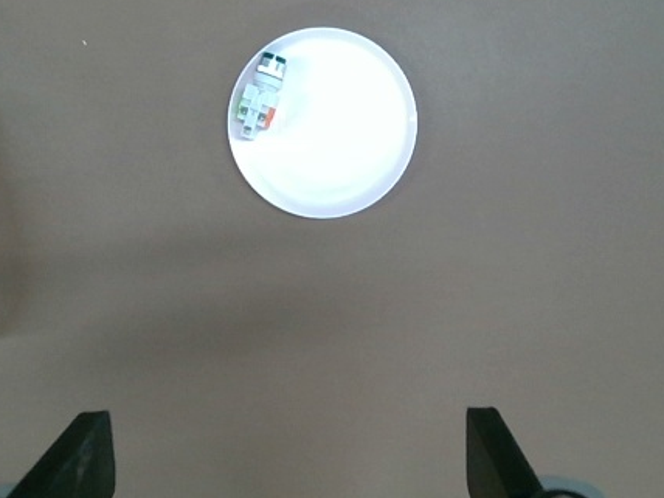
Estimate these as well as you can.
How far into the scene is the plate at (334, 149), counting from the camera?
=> 0.602 m
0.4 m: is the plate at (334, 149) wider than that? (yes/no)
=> No
